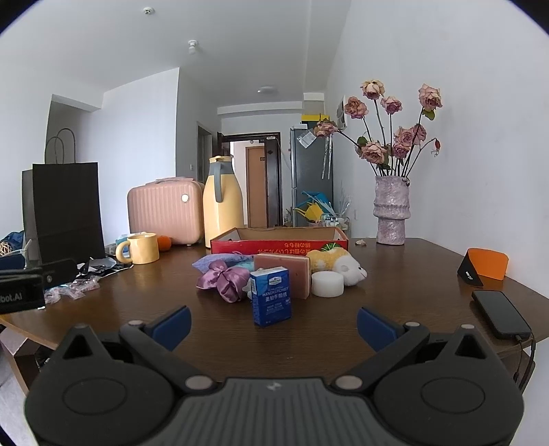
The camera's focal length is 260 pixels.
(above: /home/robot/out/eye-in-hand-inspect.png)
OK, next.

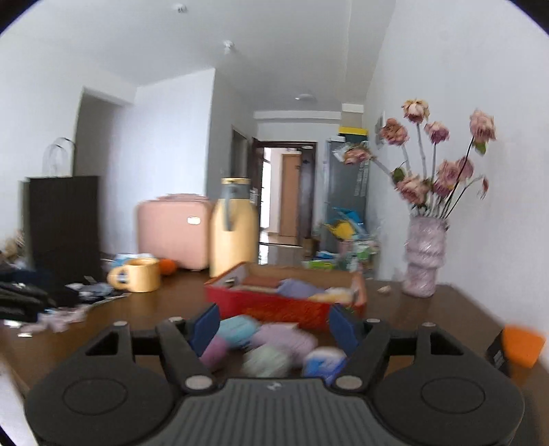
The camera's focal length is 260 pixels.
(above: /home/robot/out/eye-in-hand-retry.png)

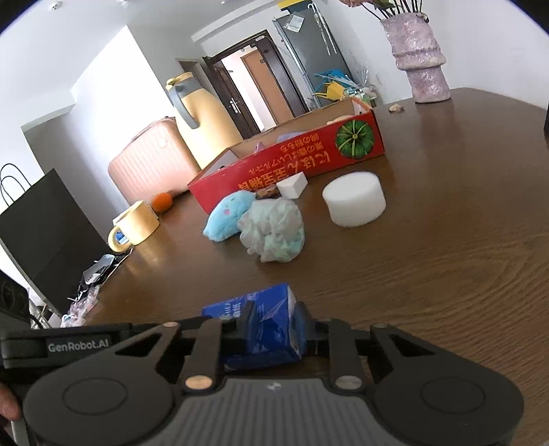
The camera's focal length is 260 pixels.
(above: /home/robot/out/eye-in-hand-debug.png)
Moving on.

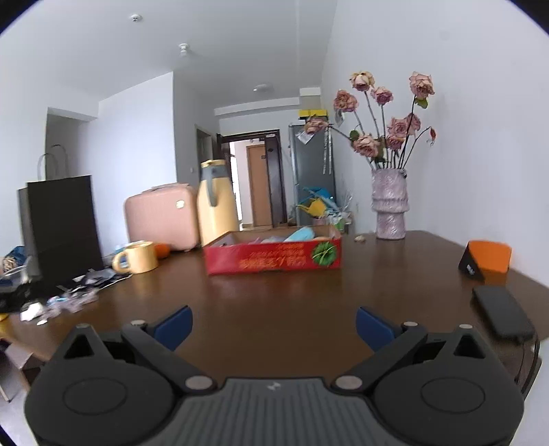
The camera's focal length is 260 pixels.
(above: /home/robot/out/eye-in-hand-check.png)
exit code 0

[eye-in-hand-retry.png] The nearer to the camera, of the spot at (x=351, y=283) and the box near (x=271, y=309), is the box near (x=271, y=309).
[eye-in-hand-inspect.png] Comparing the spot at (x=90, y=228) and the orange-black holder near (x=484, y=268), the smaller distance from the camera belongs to the orange-black holder near (x=484, y=268).
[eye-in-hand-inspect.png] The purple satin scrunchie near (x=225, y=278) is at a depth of 43 cm.
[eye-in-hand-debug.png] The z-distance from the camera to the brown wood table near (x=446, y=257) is 16 cm.
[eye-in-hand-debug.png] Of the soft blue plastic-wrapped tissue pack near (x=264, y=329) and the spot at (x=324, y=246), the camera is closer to the soft blue plastic-wrapped tissue pack near (x=264, y=329).
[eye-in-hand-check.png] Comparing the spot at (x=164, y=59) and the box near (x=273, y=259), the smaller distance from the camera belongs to the box near (x=273, y=259).
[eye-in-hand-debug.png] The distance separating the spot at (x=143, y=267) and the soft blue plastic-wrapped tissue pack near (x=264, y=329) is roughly 38 cm.
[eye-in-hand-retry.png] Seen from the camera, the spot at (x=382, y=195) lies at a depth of 224 cm.
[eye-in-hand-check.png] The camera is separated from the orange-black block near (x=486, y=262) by 43 cm.
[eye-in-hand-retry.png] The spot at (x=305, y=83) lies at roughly 311 cm from the camera.
